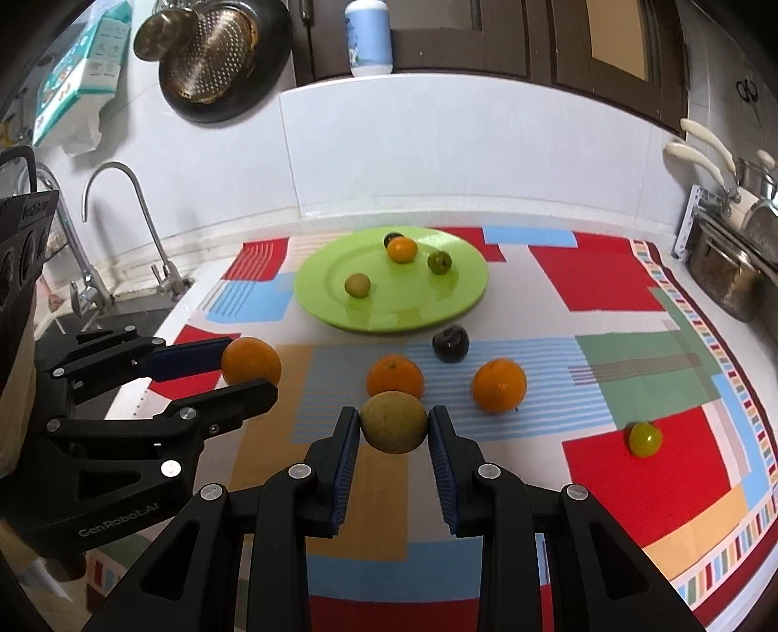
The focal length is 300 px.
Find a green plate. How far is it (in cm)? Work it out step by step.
Location: (409, 297)
Opposite edges: (295, 283), (488, 275)
Size in the image = √((488 − 295)² + (283 − 275)²) = 193 px
Actual size ≈ 21.4 cm
Distance from the camera = focal length × actual size / size in the image = 300 × 21.4 / 193 = 33.3 cm
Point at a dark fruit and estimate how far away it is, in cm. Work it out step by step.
Location: (452, 343)
Opposite edges: (435, 353), (468, 337)
Size in the image = √((468 − 435)² + (353 − 337)²) = 37 px
Actual size ≈ 3.0 cm
Distance from the camera = focal length × actual size / size in the image = 300 × 3.0 / 37 = 24.3 cm
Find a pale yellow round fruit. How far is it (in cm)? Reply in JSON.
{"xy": [395, 424], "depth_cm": 10.6}
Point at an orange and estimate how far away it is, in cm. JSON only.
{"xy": [498, 387], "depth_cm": 18.9}
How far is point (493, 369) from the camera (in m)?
0.197
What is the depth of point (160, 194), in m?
0.371
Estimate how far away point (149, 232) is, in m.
0.420
